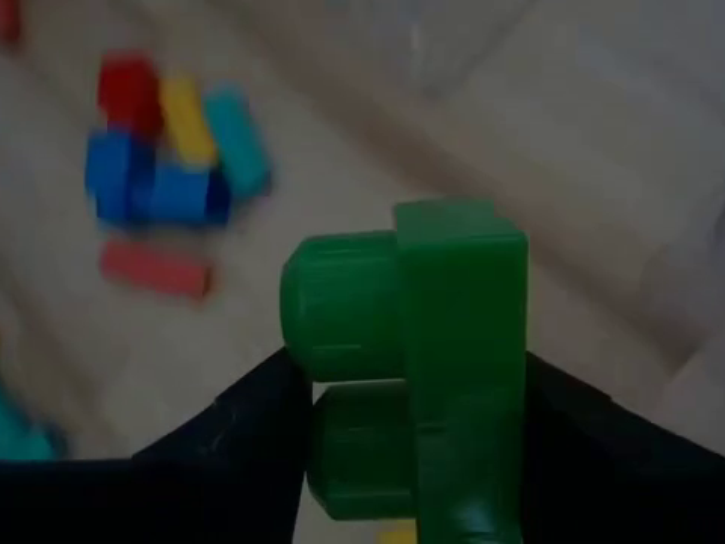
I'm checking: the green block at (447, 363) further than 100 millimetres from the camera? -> Nope.
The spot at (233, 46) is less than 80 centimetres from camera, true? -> Yep.
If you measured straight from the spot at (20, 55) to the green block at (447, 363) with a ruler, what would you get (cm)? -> 46.2 centimetres.
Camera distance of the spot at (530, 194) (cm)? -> 28.8 centimetres.
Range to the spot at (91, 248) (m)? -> 0.339 metres.
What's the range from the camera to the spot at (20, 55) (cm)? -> 38.5 centimetres.
